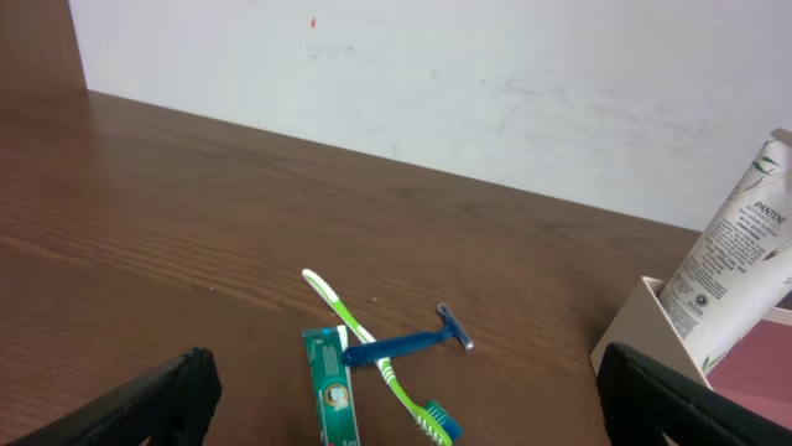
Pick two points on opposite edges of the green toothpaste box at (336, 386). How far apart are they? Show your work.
Real size ≈ 2.3 cm
Endpoints: (313, 390), (350, 385)
Size in the image = √((350 - 313)² + (390 - 385)²) = 37 px
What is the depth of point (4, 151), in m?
0.440
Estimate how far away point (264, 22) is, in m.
0.543
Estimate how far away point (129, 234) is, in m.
0.365
